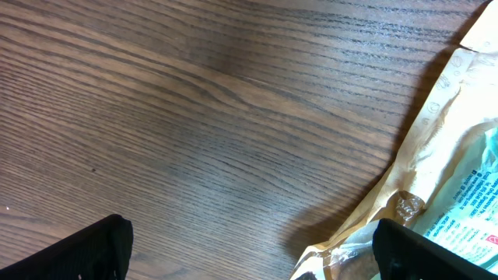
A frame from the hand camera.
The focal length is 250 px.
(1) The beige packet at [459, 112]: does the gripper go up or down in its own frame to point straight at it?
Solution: Up
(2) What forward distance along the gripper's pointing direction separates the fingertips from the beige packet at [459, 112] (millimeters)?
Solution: 50 millimeters
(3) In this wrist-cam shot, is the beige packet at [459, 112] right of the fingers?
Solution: Yes
